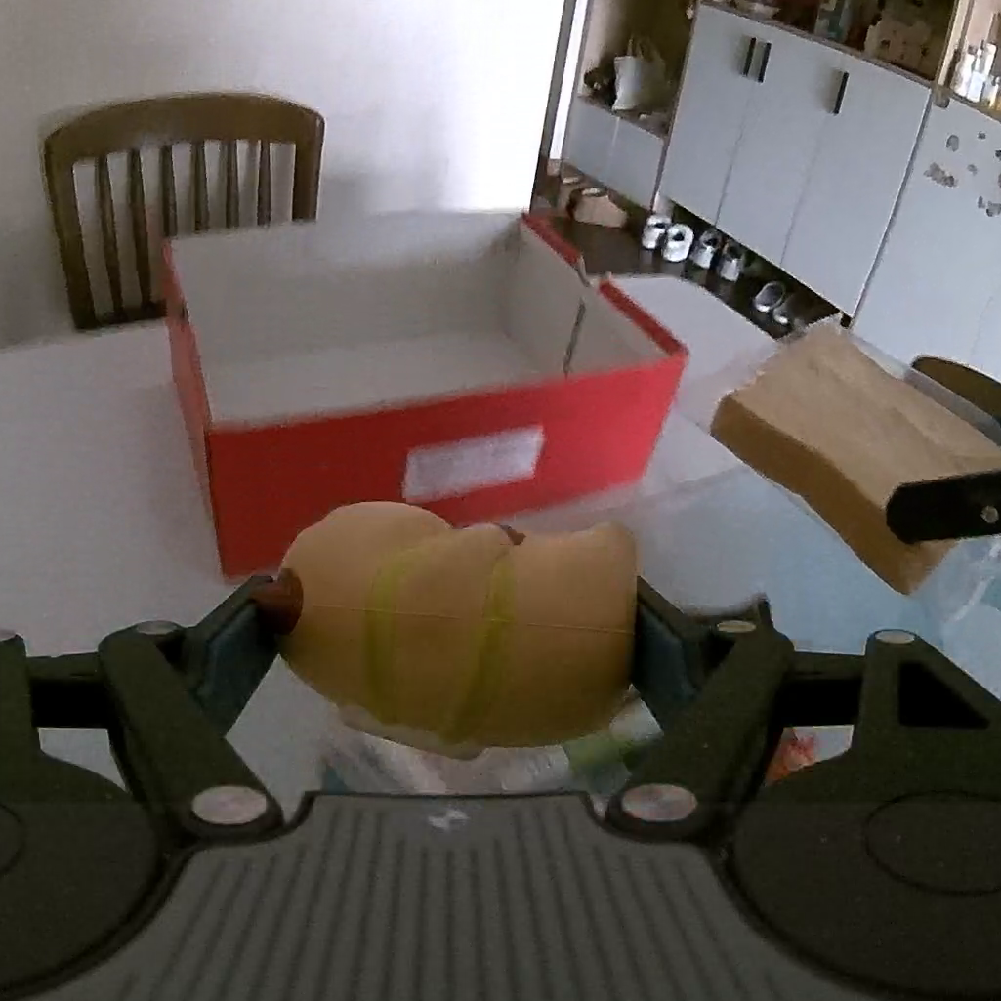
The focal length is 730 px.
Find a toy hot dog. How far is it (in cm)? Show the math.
Location: (444, 575)
Opposite edges: (298, 618), (633, 649)
Apparent size = √((633 - 298)² + (649 - 618)²) = 336 px
True size ≈ 5.9 cm
Distance = focal length · true size / apparent size = 730 · 5.9 / 336 = 12.8 cm
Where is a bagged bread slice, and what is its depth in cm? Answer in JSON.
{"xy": [835, 447], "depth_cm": 22.1}
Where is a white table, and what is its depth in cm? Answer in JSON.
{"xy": [15, 467], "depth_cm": 42.3}
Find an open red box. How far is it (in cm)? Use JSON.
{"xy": [444, 428], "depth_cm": 36.6}
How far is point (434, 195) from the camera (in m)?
1.392
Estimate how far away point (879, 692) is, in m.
0.072
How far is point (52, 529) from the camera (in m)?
0.389
